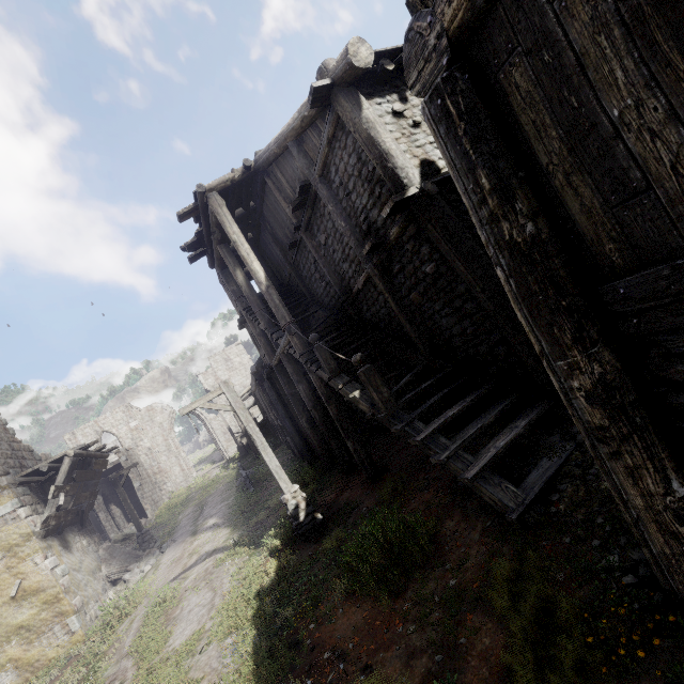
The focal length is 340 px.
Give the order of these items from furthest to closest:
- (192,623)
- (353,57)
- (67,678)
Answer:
(67,678), (192,623), (353,57)

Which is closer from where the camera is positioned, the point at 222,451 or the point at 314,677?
the point at 314,677

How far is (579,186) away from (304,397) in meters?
10.9

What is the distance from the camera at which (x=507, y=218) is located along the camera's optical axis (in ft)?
8.49

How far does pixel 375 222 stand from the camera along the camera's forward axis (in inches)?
313

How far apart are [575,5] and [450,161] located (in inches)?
41.1

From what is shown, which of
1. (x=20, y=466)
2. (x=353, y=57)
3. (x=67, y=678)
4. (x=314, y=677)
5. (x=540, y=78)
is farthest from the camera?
(x=20, y=466)

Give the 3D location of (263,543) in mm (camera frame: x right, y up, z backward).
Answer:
(-2435, -6245, -10602)

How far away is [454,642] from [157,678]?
20.9ft

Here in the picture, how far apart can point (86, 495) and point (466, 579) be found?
18463 millimetres

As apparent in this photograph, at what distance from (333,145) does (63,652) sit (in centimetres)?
1787

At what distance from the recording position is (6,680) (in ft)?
35.8

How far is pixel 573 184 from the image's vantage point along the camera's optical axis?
93.0 inches

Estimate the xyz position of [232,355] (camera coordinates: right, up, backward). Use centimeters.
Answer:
(-1285, -157, -4012)

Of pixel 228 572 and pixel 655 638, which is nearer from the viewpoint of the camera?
pixel 655 638

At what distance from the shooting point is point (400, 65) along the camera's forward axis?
747cm

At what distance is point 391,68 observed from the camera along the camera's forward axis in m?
7.03

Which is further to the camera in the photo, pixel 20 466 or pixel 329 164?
pixel 20 466

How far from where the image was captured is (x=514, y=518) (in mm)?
4578

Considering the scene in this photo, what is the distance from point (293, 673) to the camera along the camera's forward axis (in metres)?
4.87

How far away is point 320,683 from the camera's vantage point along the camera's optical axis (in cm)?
443

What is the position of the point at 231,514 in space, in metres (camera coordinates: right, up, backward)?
(-5.20, -8.11, -16.08)

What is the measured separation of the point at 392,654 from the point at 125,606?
11915mm
